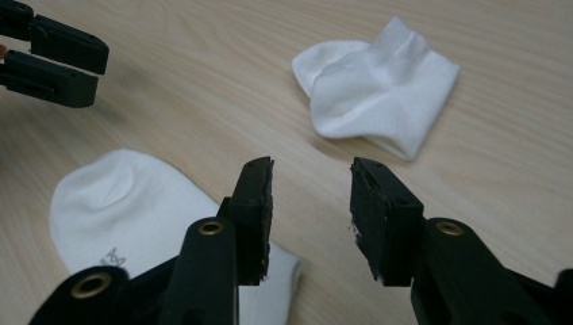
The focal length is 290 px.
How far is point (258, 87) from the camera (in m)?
0.220
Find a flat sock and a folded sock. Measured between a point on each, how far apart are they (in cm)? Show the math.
Flat sock: at (127, 203), depth ≈ 18.1 cm
Folded sock: at (381, 88), depth ≈ 18.5 cm
Difference in the image plane ≈ 17.4 cm
Depth difference = 18.5 - 18.1 = 0.4 cm
Total distance = √(difference in the image plane² + depth difference²) = √(17.4² + 0.4²) = 17.4 cm
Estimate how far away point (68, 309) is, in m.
0.051
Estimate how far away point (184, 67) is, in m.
0.242
